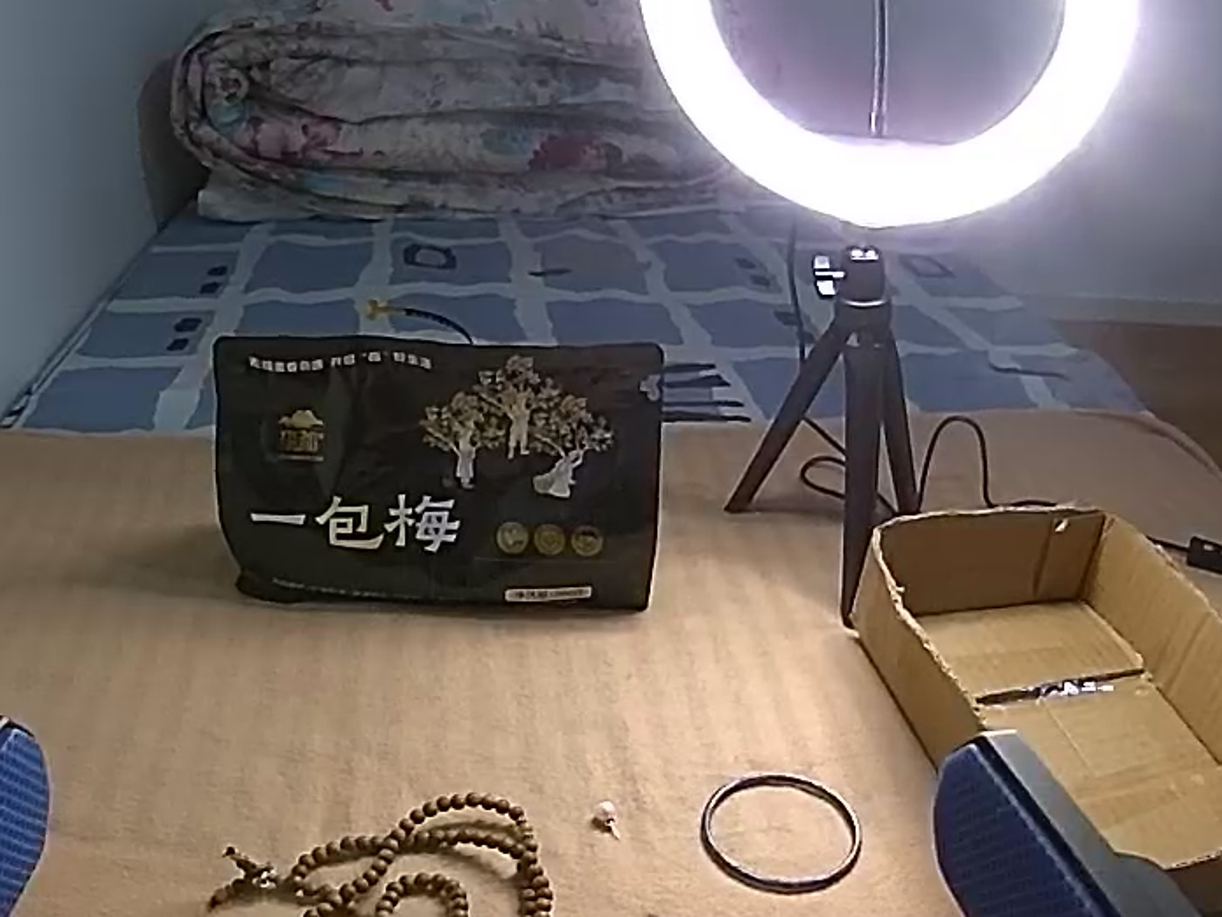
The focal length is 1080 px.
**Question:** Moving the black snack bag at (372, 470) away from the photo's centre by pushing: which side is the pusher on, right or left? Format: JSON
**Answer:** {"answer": "right"}

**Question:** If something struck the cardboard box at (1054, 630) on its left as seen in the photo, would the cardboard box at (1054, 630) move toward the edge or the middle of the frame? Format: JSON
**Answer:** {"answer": "the edge"}

